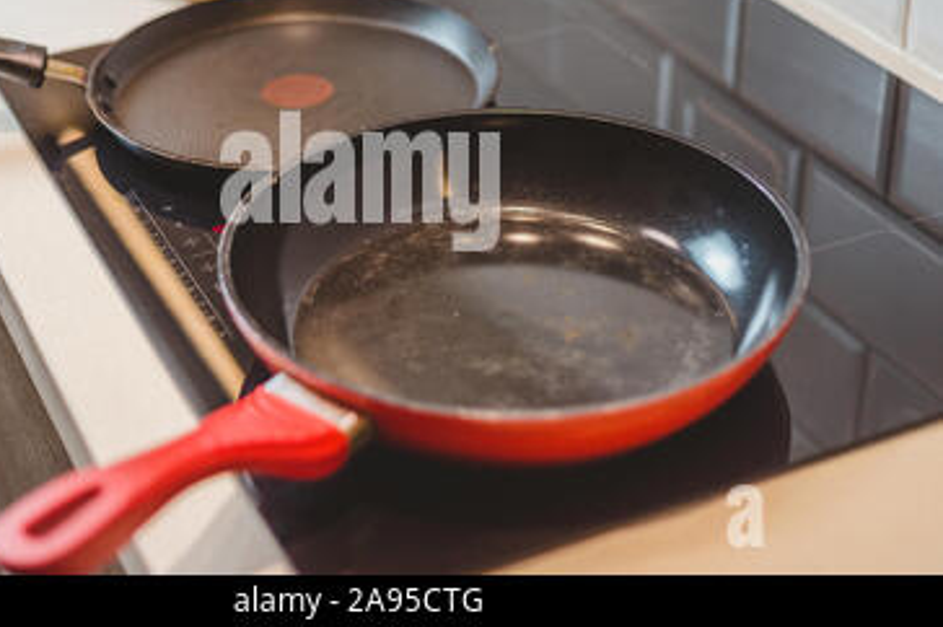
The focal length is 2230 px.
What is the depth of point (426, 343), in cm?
105.4
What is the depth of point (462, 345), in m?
1.052
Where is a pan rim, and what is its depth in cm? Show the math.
Position in the image: (514, 415)
Edge pixels: (244, 332), (809, 270)
Size in pixels = √((809 − 244)² + (332 − 270)²) = 568 px
Real size ≈ 24.8 cm
Distance = focal length × real size ÷ size in pixels = 2230 × 24.8 ÷ 568 = 97.4 cm
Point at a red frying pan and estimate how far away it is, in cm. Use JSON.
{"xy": [470, 330], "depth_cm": 106.3}
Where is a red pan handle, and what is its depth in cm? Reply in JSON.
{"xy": [164, 472], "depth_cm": 90.5}
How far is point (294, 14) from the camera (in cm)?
141.4
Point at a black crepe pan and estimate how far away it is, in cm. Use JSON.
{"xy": [231, 66], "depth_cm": 135.8}
